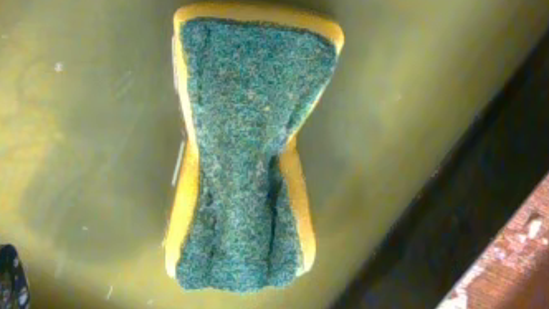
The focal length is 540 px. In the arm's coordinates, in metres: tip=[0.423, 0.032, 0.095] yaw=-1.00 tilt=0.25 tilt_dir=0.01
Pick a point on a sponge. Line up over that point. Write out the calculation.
Sponge: pixel (253, 50)
Where the gripper would land: (259, 129)
Error right in the picture ≈ -0.002 m
Error up in the picture ≈ 0.025 m
Picture right, in the arm's axes = (cos(yaw), sin(yaw)) = (cos(-1.00), sin(-1.00)) = (0.540, -0.841)
Picture up, in the arm's axes = (-sin(yaw), cos(yaw)) = (0.841, 0.540)
Move = error right × picture right + error up × picture up = -0.002 × (0.540, -0.841) + 0.025 × (0.841, 0.540) = (0.020, 0.015) m
New position = tip + move = (0.423, 0.032) + (0.020, 0.015) = (0.443, 0.047) m
Distance to move = √(0.020² + 0.015²) = 0.025 m
Lined up before the move (within 0.02 m)? 0.025 ≥ 0.02, so no
